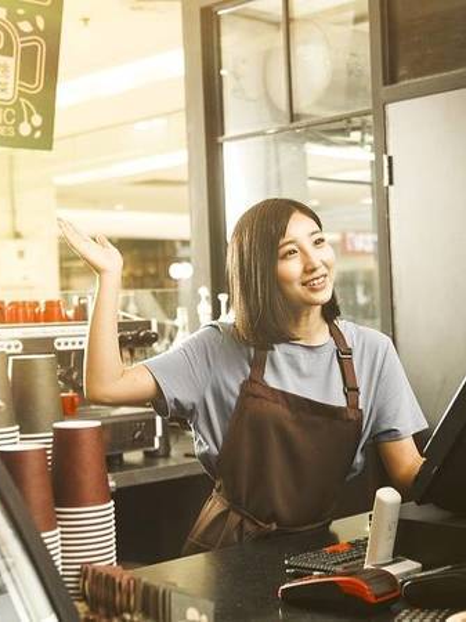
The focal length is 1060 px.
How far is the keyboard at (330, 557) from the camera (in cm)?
171.9
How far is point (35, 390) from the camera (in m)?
2.08
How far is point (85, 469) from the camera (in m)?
1.68
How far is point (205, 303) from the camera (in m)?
4.47
